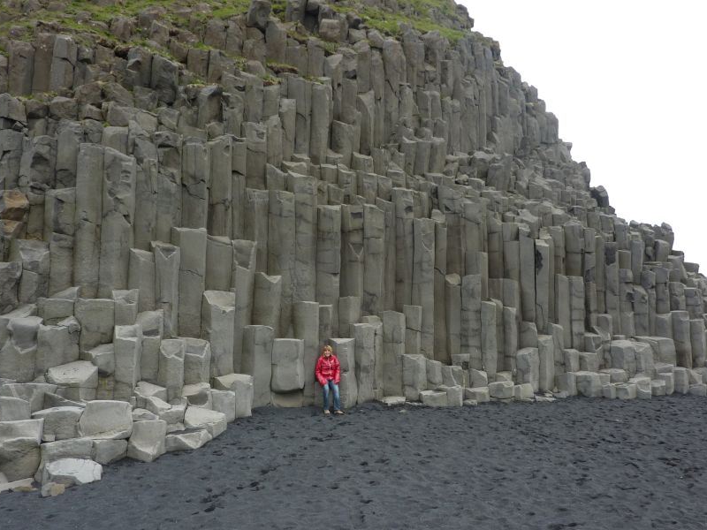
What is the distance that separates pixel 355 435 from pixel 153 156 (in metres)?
8.14

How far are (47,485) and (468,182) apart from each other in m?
17.1

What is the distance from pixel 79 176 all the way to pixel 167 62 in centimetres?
646

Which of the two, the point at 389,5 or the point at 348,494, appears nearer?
the point at 348,494

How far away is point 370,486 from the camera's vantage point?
910cm

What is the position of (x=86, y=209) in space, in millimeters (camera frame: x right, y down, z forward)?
(-5785, -1197, 11868)

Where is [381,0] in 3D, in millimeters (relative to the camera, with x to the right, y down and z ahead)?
(1493, -14081, 28639)

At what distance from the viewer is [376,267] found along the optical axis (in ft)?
52.1

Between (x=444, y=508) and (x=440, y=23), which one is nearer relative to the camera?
(x=444, y=508)

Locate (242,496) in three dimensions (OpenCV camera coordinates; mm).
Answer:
(-1719, 3605, 8434)

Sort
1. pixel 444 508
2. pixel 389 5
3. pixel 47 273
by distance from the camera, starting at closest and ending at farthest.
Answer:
pixel 444 508 < pixel 47 273 < pixel 389 5

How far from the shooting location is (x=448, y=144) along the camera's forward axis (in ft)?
77.5

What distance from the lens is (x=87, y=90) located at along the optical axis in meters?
15.7

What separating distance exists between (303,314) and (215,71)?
9.67 meters

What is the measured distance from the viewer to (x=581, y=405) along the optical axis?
1624 cm

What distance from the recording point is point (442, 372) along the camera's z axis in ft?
51.5

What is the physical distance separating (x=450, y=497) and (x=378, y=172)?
41.6 ft

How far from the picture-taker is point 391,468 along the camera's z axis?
9.94 meters

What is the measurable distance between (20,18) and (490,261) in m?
19.7

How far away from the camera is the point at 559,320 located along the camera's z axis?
1863cm

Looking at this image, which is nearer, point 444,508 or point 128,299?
point 444,508

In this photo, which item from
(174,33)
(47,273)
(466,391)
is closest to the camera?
(47,273)

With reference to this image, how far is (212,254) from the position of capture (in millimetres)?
13445
